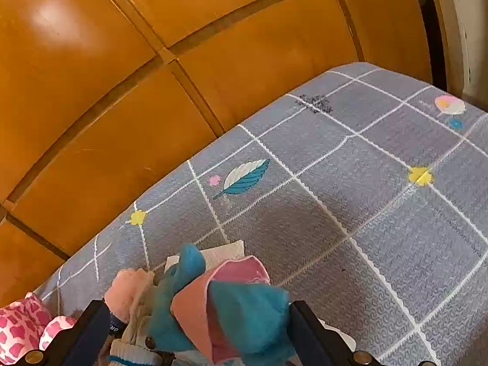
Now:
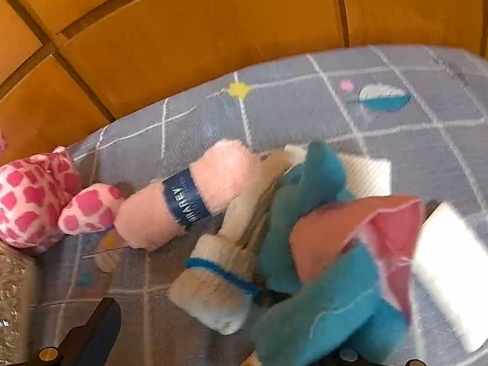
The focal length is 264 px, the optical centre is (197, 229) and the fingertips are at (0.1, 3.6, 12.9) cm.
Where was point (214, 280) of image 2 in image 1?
out of view
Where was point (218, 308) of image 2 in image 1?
out of view
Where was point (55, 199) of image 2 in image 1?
[33, 332]
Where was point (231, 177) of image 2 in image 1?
[127, 296]
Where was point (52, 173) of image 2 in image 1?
[28, 313]
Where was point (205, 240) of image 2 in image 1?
[114, 343]
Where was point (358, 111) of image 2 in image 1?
[222, 202]
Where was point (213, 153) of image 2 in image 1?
[116, 282]
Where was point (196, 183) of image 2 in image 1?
[109, 306]
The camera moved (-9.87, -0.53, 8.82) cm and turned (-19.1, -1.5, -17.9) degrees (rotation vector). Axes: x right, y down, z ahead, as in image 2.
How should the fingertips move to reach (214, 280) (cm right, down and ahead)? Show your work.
Match in image 1: out of view, so can't triangulate
Estimated depth ≈ 15.2 cm
Right of the camera = (x − centre x) × depth ÷ focal length = (214 − 197) × 15.2 ÷ 264 = 1.0 cm
Down from the camera = (y − centre y) × depth ÷ focal length = (280 − 229) × 15.2 ÷ 264 = 2.9 cm
From the fingertips = (right, down, depth) − fingertips = (1.0, 2.9, 15.2) − (0.1, 3.6, 12.9) = (0.9, -0.7, 2.3) cm
Is that point where the fingertips would close? no
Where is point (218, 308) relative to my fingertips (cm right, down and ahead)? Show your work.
Match in image 1: out of view, so can't triangulate
Estimated depth ≈ 14.8 cm
Right of the camera ≈ 1.2 cm
Down from the camera ≈ 4.6 cm
From the fingertips = (right, down, depth) − fingertips = (1.2, 4.6, 14.8) − (0.1, 3.6, 12.9) = (1.1, 1.0, 1.9) cm
Is that point where the fingertips would close? no
